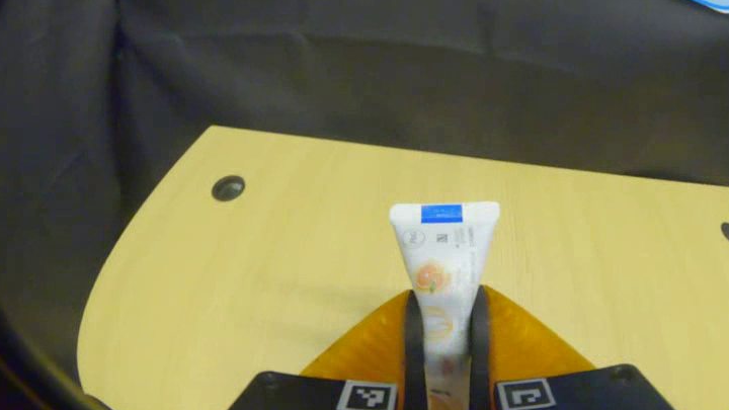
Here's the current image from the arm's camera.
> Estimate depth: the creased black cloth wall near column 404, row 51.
I'd say 45.3 cm.
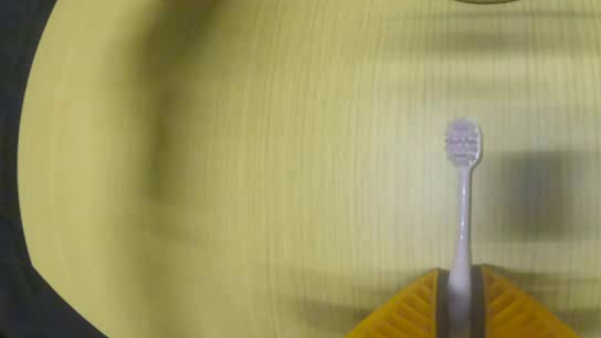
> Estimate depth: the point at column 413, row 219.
I'd say 14.2 cm.
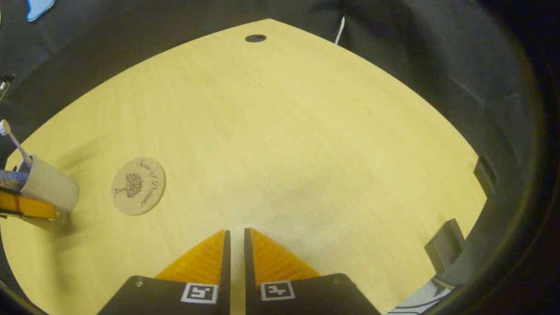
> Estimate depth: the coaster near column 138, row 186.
I'd say 21.5 cm.
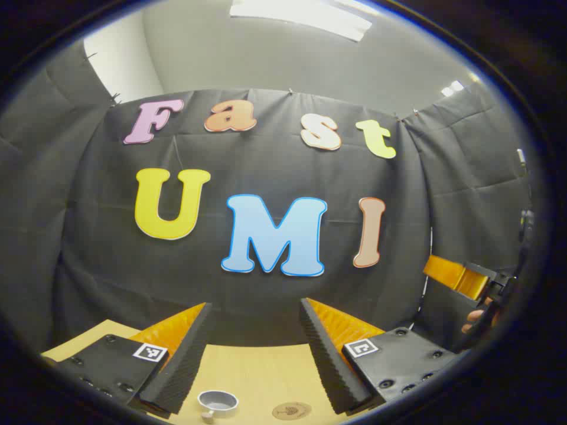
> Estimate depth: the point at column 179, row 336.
I'd say 7.4 cm.
